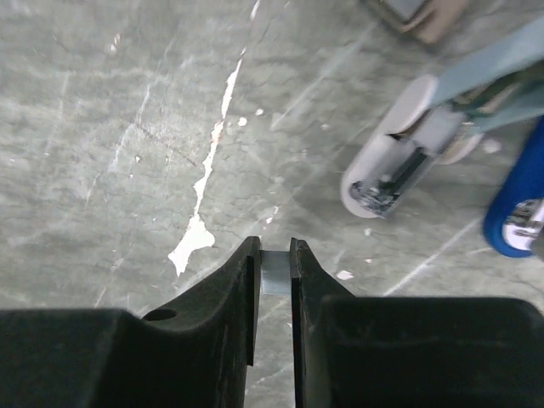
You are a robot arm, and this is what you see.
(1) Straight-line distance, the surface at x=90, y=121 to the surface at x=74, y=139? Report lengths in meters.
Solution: 0.013 m
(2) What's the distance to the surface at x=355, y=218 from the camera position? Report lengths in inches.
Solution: 7.1 in
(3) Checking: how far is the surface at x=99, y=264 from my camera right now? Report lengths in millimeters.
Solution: 202 mm
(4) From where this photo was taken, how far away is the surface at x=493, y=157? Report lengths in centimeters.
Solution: 16.3 cm
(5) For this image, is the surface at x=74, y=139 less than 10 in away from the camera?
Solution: yes
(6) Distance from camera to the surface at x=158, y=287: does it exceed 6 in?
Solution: yes
